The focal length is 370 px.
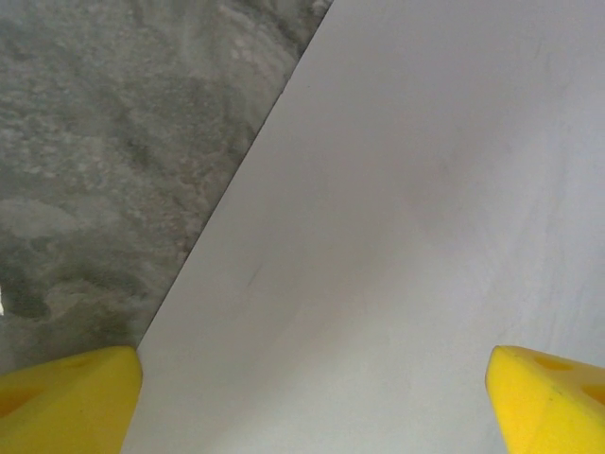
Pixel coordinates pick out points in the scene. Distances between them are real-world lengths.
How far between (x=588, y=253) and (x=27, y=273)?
7.09 inches

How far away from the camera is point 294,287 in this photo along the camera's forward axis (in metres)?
0.104

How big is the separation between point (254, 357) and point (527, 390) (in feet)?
0.222

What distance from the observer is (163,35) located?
0.080 metres

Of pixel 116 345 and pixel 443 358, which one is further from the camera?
pixel 443 358

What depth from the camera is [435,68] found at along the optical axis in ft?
0.334

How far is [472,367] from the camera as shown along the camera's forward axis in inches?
5.32

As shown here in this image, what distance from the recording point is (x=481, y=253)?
0.404ft

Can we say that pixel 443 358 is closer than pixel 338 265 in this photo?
No

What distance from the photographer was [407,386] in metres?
0.127

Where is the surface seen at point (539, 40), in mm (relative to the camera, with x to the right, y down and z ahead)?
(70, -56, 110)

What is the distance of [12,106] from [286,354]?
3.50 inches

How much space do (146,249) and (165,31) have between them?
0.049 meters

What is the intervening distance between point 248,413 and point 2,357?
0.064 m

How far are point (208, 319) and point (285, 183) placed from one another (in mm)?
41

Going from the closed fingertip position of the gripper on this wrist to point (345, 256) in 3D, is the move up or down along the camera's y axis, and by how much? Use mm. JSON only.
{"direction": "up", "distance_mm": 27}

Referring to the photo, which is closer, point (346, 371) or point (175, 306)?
point (175, 306)

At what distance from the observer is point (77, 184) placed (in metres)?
0.082

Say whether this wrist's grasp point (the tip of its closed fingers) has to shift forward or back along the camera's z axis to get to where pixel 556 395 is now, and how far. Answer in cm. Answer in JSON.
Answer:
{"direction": "back", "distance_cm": 2.5}

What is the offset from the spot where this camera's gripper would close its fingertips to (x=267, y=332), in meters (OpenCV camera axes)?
(-0.012, -0.005, 0.012)

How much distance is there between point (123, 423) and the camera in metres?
0.087

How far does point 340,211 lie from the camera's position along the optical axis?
10.3 centimetres

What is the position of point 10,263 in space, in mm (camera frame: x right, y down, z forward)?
(-66, 8, 81)

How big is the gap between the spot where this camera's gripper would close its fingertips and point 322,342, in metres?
0.019

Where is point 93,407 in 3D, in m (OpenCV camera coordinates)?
(-0.044, 0.037, 0.075)
